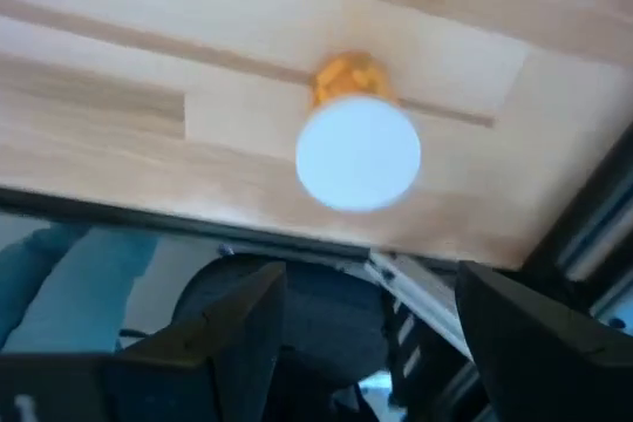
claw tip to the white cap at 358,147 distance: 4.7 centimeters
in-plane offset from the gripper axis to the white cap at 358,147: left: 0.3 centimeters and up: 3.0 centimeters
